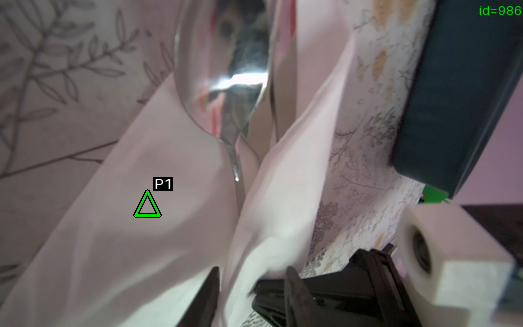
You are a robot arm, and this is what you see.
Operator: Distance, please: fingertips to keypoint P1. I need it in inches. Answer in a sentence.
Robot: Keypoint P1 is located 2.4 inches from the end effector's fingertips.
